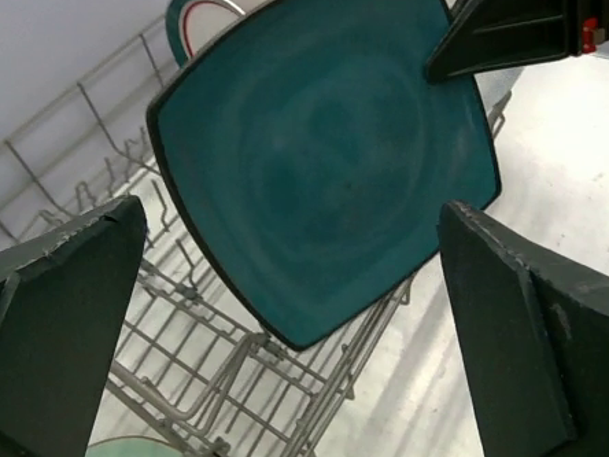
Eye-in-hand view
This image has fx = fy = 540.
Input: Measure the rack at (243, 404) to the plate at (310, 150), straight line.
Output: 337 millimetres.
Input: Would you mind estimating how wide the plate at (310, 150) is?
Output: 158 millimetres.
